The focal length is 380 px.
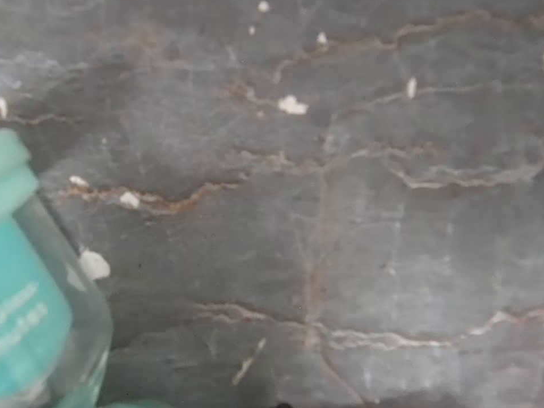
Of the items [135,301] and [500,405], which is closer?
[135,301]

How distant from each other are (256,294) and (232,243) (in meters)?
0.014

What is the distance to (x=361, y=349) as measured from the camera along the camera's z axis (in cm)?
10.7

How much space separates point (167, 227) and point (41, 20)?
0.155 ft

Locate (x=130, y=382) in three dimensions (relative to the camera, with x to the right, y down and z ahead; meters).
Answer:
(-0.035, 0.041, 0.089)

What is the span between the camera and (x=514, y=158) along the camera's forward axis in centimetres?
10.7

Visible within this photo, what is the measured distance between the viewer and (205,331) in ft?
0.302

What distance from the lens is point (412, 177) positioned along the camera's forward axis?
9.9 centimetres

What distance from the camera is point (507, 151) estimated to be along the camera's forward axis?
10.5 centimetres

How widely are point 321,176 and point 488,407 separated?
0.268 ft

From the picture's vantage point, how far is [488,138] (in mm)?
103

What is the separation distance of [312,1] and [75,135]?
0.181 ft

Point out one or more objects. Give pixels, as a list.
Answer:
- teal hourglass (2, 302)

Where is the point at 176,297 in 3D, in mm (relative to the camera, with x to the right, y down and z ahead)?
(-23, 21, 88)

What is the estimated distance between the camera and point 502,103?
10.2 cm

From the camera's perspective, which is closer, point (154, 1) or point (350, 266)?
point (154, 1)

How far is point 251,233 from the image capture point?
0.090 metres
